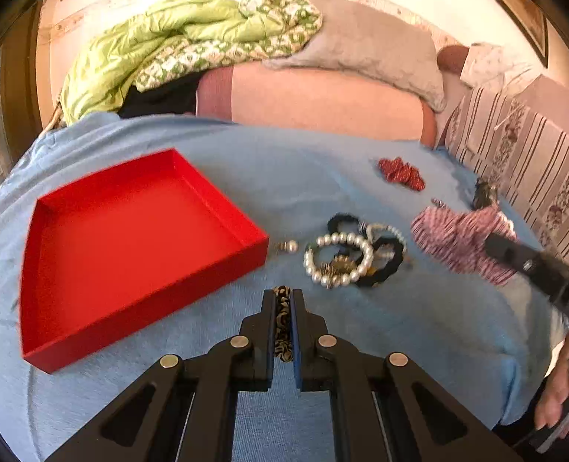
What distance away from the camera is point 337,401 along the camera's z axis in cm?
5.0

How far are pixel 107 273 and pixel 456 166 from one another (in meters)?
0.836

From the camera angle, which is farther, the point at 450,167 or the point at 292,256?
the point at 450,167

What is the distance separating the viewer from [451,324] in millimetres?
160

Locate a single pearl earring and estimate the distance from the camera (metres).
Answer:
(289, 245), 0.216 metres

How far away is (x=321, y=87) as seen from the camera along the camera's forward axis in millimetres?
525

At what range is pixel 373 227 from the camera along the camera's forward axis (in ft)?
0.840

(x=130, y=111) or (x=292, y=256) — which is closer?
(x=292, y=256)

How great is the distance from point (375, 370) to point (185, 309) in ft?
0.453

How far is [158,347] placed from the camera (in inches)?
4.88

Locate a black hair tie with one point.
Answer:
(389, 267)

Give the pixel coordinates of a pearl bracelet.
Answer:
(336, 260)

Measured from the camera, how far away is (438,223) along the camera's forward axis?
130mm

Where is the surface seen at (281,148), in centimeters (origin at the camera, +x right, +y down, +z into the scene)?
(-0.6, -15.6, 41.2)

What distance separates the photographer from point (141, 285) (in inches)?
6.15

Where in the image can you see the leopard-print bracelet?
(283, 323)

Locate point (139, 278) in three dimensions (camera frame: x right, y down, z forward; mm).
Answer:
(-121, 39, 160)

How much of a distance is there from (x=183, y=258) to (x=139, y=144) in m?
0.321

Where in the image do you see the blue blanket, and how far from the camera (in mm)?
[321,167], 365 mm

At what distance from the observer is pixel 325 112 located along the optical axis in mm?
555

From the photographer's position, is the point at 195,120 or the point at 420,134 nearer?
the point at 195,120

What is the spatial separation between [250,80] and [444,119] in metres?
0.688
